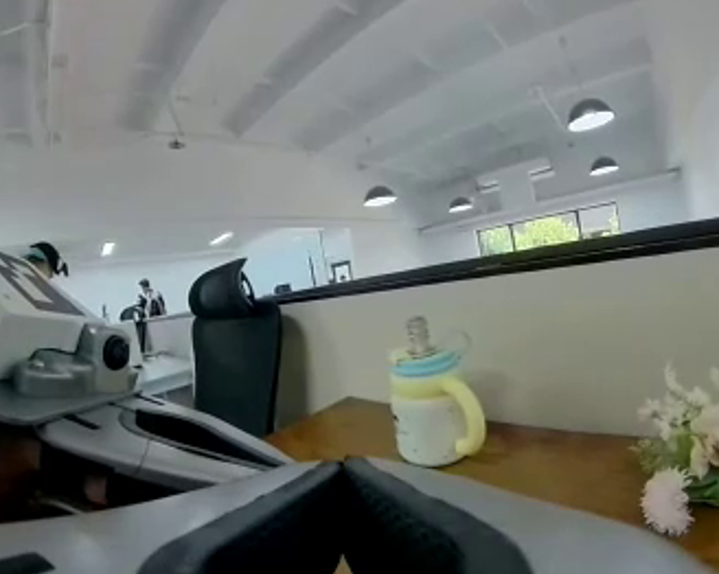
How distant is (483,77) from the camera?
3.81m

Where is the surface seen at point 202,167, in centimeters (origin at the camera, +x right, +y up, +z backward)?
(-226.4, 174.9, -438.2)

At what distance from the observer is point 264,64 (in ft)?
10.75

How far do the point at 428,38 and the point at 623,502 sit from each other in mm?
4210

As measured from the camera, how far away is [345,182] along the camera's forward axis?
5.67 metres

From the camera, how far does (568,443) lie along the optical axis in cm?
41.3

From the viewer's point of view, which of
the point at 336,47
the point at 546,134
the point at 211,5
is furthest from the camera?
the point at 546,134

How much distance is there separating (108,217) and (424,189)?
5.33 m

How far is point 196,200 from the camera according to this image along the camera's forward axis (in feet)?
14.35

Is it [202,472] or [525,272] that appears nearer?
[202,472]

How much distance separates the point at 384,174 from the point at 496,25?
335.7 centimetres

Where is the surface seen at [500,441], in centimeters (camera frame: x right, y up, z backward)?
(22.4, -24.2, -47.1)

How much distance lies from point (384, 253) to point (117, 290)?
14.286 feet

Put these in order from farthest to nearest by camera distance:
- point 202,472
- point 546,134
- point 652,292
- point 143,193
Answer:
1. point 546,134
2. point 143,193
3. point 652,292
4. point 202,472

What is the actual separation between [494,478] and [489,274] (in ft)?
1.07

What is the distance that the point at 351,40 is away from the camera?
3.13 meters

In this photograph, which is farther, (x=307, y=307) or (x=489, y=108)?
(x=489, y=108)

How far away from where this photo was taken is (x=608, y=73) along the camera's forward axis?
347.5 cm

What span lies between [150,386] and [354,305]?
3.734 feet

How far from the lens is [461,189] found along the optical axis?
616.6 cm

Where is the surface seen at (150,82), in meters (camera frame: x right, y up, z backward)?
(-2.245, 2.242, -2.888)

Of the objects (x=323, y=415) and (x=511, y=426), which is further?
(x=323, y=415)

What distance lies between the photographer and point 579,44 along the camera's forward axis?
3.07 meters
